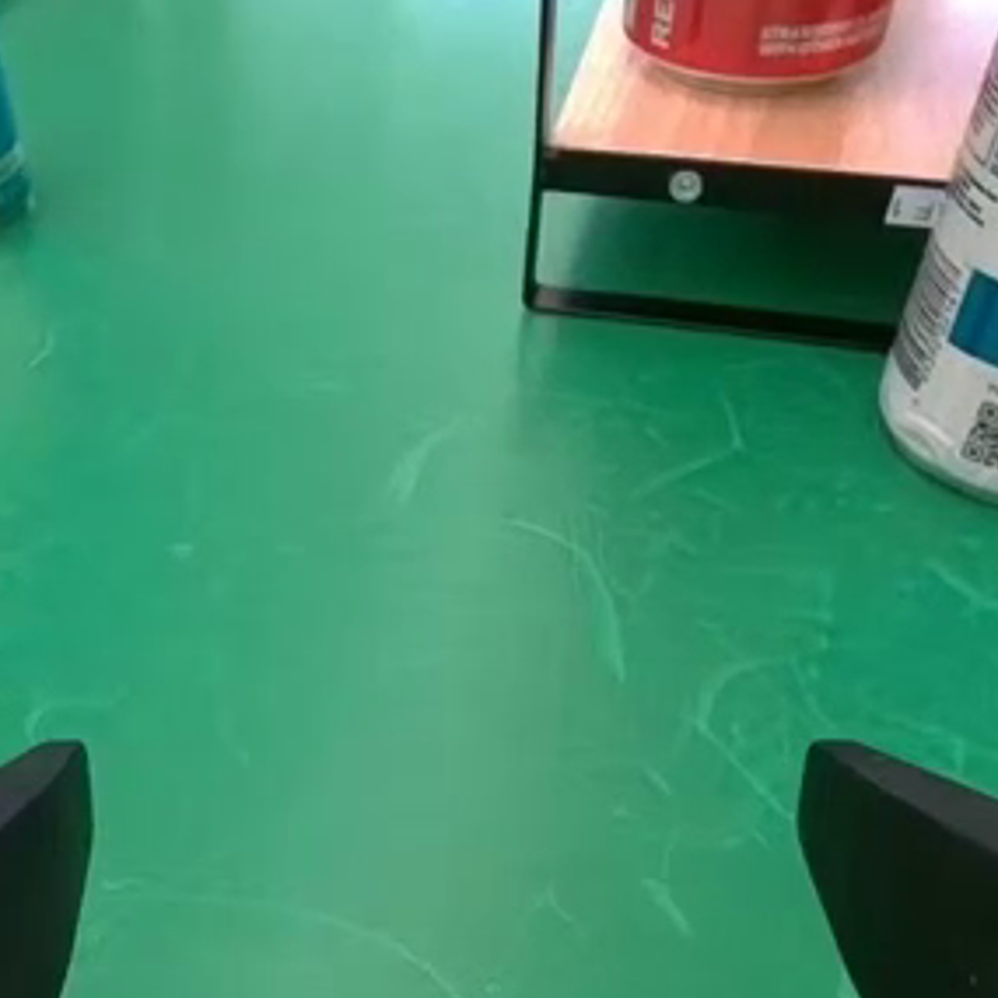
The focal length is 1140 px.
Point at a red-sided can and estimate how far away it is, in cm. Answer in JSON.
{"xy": [740, 19], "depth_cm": 27.6}
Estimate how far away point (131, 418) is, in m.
0.286
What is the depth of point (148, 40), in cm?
45.6
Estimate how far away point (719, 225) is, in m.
0.336
